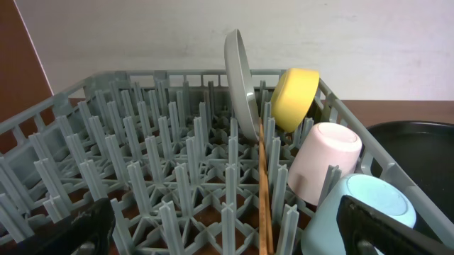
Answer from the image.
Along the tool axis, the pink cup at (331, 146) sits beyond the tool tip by 14.4cm.
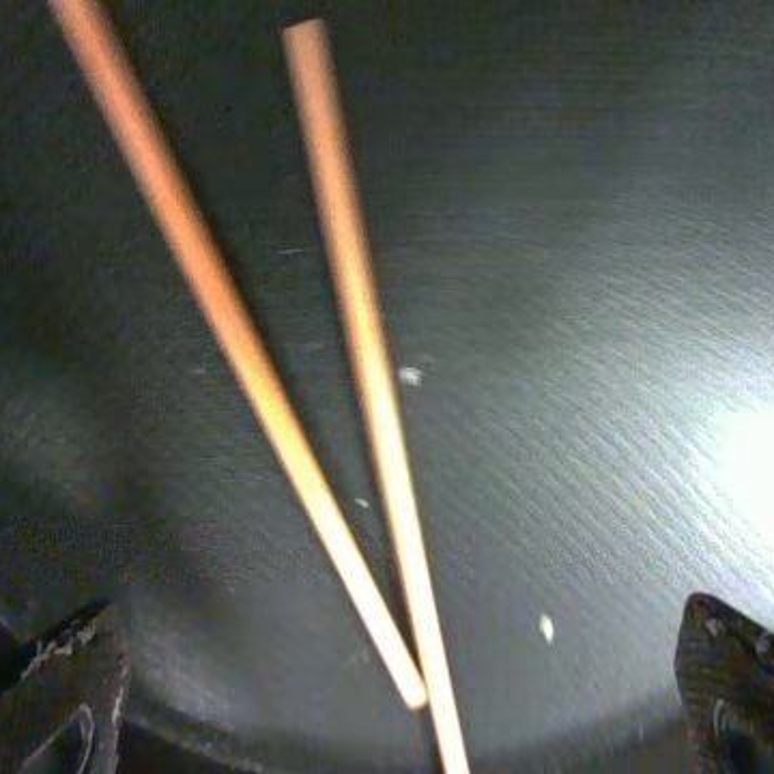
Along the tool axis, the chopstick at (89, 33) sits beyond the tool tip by 10.5cm.
